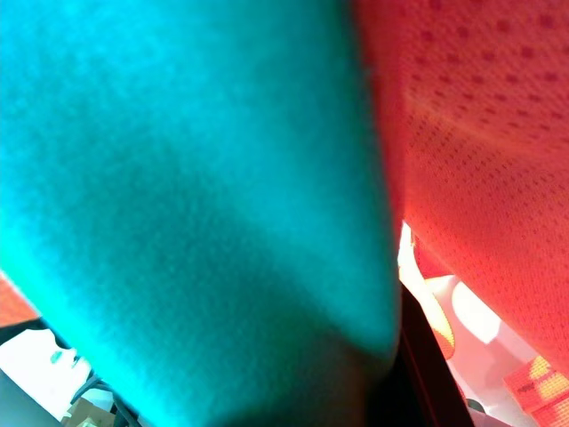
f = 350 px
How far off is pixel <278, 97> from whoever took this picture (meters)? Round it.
Approximately 0.05 meters
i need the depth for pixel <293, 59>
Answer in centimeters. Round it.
Approximately 5 centimeters
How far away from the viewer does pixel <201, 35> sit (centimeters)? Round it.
Approximately 4 centimeters
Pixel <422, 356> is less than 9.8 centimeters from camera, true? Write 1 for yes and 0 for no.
1
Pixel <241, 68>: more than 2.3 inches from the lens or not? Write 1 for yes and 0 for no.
0
